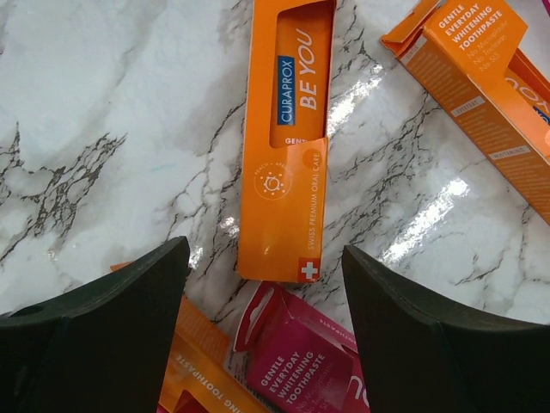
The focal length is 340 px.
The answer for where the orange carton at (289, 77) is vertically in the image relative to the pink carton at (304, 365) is up.
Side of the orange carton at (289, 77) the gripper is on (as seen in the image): left
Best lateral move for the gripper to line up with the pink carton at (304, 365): right.
